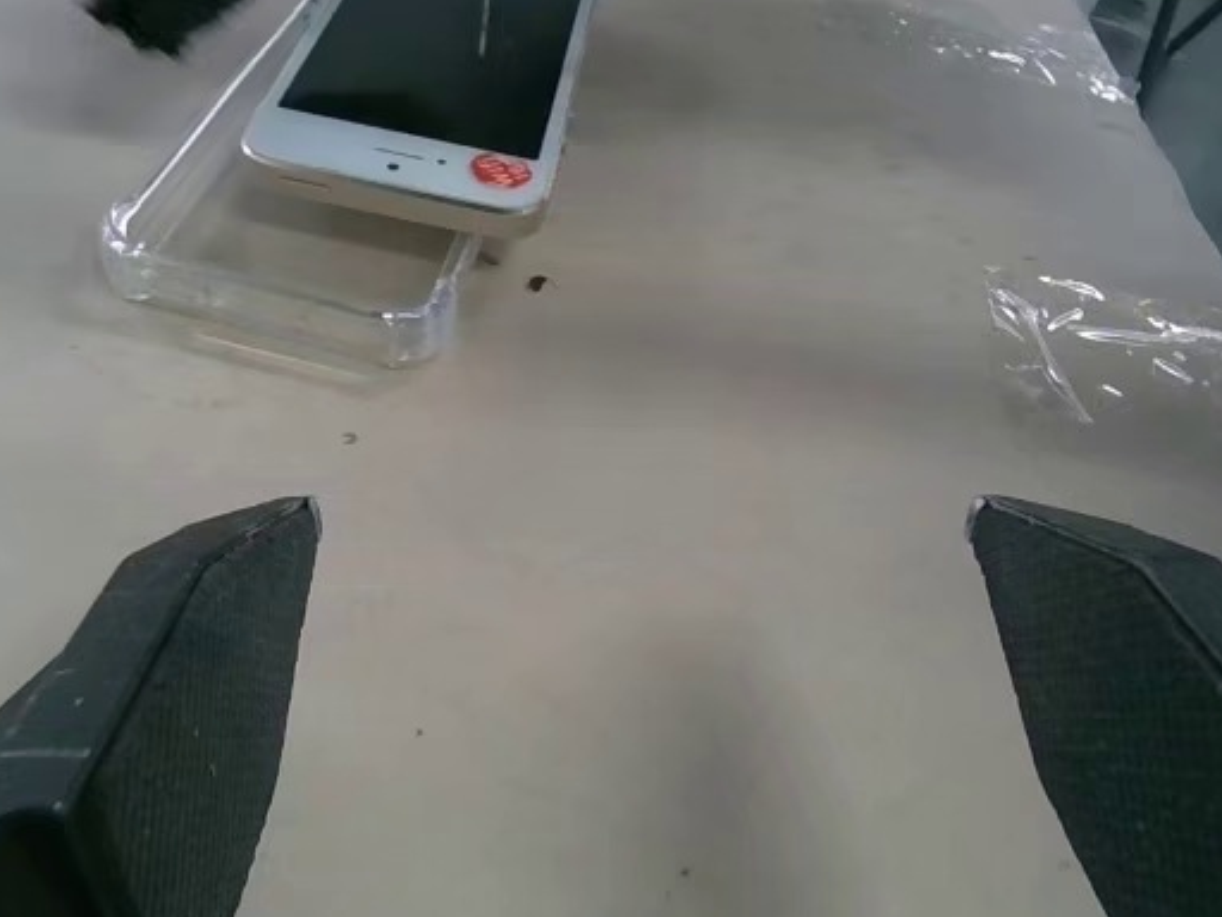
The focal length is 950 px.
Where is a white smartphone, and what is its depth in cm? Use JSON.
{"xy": [421, 101], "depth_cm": 17.9}
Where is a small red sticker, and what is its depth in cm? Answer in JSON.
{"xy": [495, 168], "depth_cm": 16.9}
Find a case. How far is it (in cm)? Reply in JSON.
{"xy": [213, 244], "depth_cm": 16.6}
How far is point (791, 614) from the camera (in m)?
0.135
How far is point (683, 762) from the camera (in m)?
0.118
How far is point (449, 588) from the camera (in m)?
0.129
